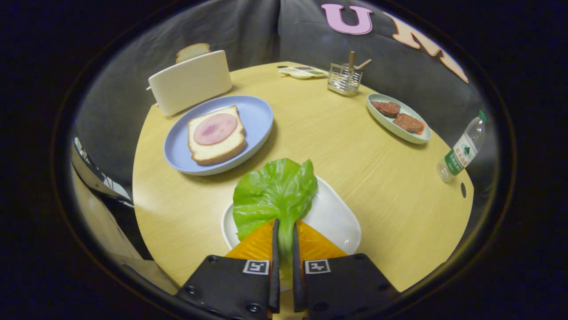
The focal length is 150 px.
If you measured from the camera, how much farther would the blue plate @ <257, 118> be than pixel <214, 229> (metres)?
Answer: Estimated 0.100 m.
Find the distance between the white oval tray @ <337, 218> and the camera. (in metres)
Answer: Approximately 0.159 m.
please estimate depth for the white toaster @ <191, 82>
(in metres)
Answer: Approximately 0.238 m.
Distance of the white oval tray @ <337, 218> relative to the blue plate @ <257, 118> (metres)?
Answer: ~0.226 m
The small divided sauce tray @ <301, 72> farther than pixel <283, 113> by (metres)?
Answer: 0.140 m farther.
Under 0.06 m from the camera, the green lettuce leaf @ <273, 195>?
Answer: No
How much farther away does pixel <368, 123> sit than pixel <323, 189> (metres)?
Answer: It's 0.095 m deeper.
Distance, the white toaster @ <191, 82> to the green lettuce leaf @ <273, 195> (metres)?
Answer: approx 0.361 m
